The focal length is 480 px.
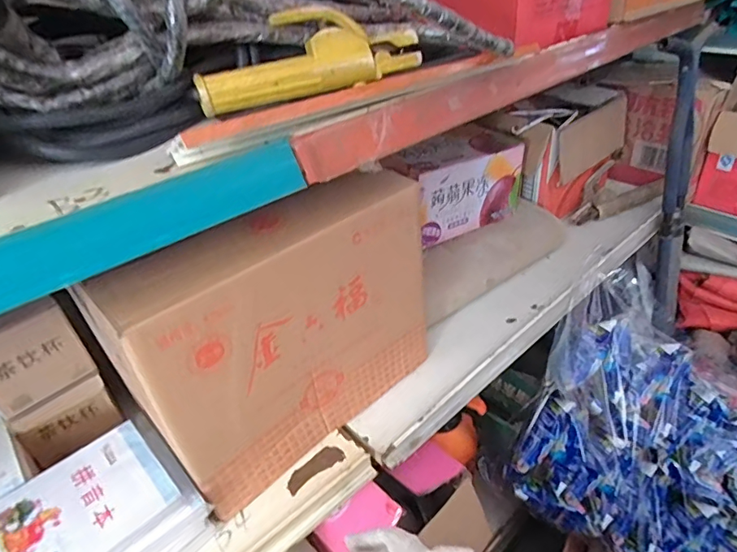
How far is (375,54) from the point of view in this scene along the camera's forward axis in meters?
0.50

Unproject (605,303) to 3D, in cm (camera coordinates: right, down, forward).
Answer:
(39.2, 4.5, 76.2)

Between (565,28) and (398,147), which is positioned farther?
(565,28)

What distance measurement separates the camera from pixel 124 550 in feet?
1.51

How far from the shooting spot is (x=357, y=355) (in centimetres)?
60.5

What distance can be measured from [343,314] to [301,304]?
2.61 inches

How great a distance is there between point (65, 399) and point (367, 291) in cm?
37.7

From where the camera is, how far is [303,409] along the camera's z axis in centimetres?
57.4

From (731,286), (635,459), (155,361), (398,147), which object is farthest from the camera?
(731,286)

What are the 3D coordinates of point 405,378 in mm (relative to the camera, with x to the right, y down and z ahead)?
(54, 148, 688)

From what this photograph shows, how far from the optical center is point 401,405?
651mm

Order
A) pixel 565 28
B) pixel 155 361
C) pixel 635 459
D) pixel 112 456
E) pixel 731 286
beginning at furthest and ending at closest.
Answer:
pixel 731 286
pixel 635 459
pixel 565 28
pixel 112 456
pixel 155 361

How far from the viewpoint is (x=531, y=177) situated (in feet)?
3.06

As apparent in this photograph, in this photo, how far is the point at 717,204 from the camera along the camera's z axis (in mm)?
1073

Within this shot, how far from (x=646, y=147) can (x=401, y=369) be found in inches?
33.61

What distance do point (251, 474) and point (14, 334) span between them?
287 mm

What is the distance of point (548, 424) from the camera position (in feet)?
2.41

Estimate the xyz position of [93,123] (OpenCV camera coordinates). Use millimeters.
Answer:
(-229, -128, 427)

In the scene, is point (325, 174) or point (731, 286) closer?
point (325, 174)

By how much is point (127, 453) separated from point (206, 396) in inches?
5.60

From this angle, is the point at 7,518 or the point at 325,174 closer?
the point at 325,174

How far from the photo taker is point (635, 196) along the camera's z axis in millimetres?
1004

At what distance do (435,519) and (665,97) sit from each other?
995 millimetres
